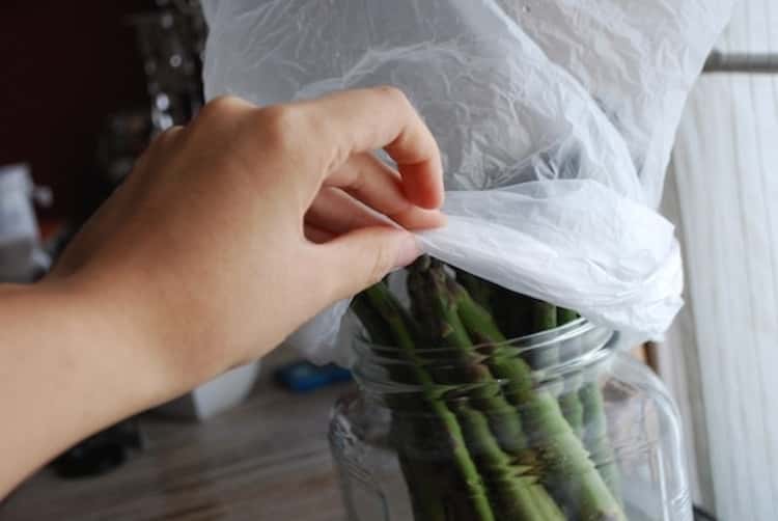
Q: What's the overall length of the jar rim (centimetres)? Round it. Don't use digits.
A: Nine centimetres
